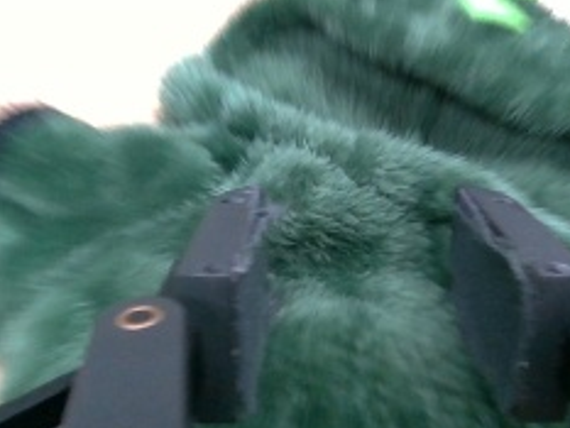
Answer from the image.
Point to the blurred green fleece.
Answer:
375,152
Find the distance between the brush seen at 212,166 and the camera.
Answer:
There isn't a brush in this view.
